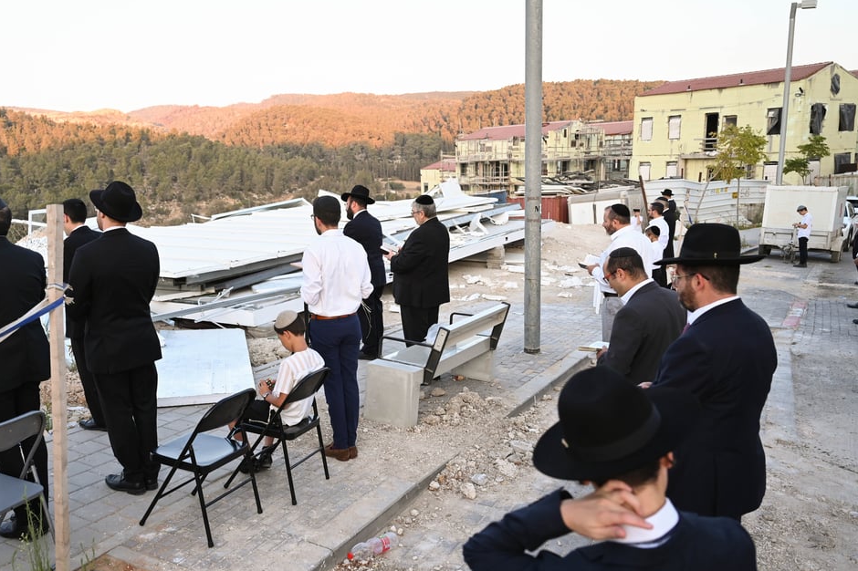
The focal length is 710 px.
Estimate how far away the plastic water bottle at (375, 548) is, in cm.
438.3
